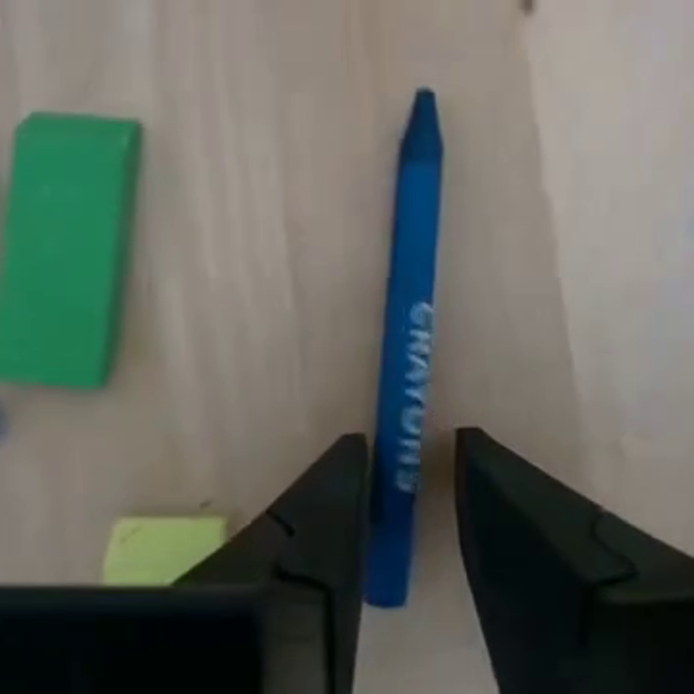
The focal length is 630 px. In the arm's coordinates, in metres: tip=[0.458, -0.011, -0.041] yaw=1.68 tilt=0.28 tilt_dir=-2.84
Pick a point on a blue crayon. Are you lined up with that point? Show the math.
Blue crayon: pixel (400, 347)
Spot straight below the gripper: (406, 456)
Error right in the picture ≈ -0.001 m
Error up in the picture ≈ 0.019 m
Picture right, in the arm's axes = (cos(yaw), sin(yaw)) = (cos(1.68), sin(1.68)) = (-0.109, 0.994)
Picture up, in the arm's axes = (-sin(yaw), cos(yaw)) = (-0.994, -0.109)
Move = error right × picture right + error up × picture up = -0.001 × (-0.109, 0.994) + 0.019 × (-0.994, -0.109) = (-0.019, -0.003) m
New position = tip + move = (0.458, -0.011) + (-0.019, -0.003) = (0.439, -0.014) m
Length of the move = √((-0.019)² + (-0.003)²) = 0.019 m
Lined up (within 0.02 m)? 0.019 < 0.02, so yes
